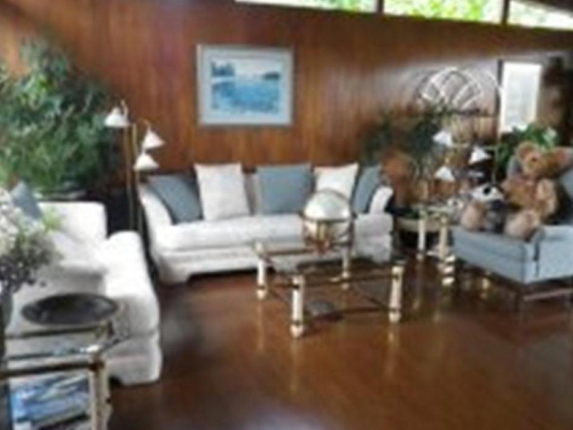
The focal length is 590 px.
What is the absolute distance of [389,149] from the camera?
20.3 ft

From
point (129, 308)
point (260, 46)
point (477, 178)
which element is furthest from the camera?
point (477, 178)

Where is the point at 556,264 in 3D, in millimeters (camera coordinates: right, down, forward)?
(1964, 361, 4297)

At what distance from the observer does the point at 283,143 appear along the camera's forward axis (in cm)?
590

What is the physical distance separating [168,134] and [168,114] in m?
0.18

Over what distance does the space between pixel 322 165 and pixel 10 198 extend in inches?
149

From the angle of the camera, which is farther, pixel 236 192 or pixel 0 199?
pixel 236 192

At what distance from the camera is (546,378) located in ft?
10.7

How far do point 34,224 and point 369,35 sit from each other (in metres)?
4.39

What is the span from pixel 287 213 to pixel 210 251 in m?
0.83

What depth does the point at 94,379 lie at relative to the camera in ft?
7.68

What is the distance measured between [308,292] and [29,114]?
251cm

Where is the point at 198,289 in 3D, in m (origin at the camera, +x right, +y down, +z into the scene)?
(-0.69, 0.58, 4.65)

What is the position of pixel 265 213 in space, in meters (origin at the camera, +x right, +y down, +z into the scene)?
(-0.19, -0.02, 5.25)

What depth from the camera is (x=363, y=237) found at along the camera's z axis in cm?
516

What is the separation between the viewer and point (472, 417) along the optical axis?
9.40 feet

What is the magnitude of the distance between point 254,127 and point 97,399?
12.2 ft

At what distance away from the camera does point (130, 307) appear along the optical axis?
300 cm

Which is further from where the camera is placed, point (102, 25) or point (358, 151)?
point (358, 151)

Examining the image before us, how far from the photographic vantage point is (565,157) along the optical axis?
4455 mm

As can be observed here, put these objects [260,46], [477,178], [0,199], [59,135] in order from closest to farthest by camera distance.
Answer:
[0,199], [59,135], [260,46], [477,178]

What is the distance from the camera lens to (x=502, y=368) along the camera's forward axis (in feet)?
11.1
